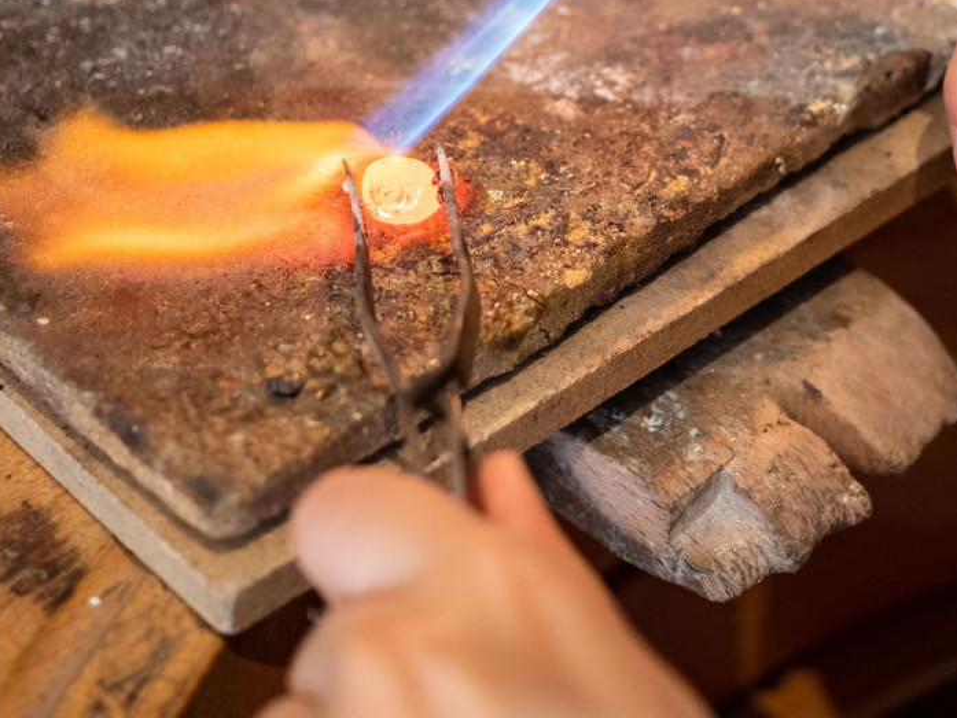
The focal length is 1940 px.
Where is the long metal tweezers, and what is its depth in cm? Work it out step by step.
Position in the image: (448, 348)
Endpoints: (438, 147), (452, 493)
Size in pixels = √((452 − 438)² + (493 − 147)²) = 346 px
True size ≈ 6.4 cm
Distance from the camera = focal length × true size ÷ size in pixels = 1940 × 6.4 ÷ 346 = 35.9 cm
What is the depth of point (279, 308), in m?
0.379
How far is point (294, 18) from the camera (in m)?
0.455
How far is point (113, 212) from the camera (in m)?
0.399
